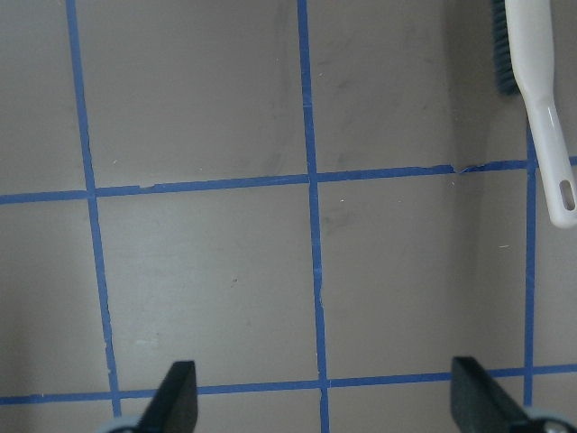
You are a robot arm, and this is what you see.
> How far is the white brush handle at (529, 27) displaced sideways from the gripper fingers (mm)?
right: 208
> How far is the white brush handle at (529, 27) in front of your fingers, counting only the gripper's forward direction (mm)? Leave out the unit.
241
